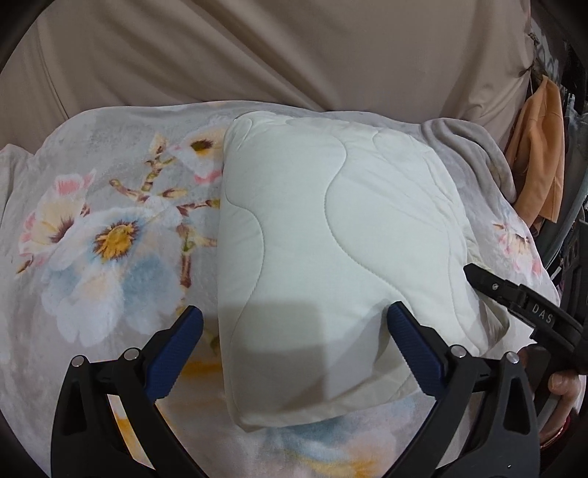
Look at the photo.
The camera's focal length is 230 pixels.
> What's the z-distance of the beige cloth at pixel (276, 55) from the camera? A rough figure will do.
319 millimeters
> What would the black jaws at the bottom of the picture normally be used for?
Gripping and picking things up
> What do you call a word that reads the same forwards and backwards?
A palindrome
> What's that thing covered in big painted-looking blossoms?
It's a grey floral cloth, which looks like a blanket or sheet.
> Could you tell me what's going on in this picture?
A hand-held gripper with two dark jaws is reaching toward a pale quilted item lying on a flower-patterned cloth, with other fabrics in the background.
